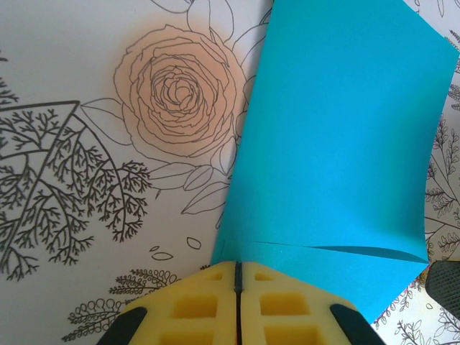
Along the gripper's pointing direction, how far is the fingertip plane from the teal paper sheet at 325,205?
2.2 centimetres.
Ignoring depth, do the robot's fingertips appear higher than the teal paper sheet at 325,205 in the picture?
No.
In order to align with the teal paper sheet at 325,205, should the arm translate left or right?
Right.
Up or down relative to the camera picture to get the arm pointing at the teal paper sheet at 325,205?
Up.
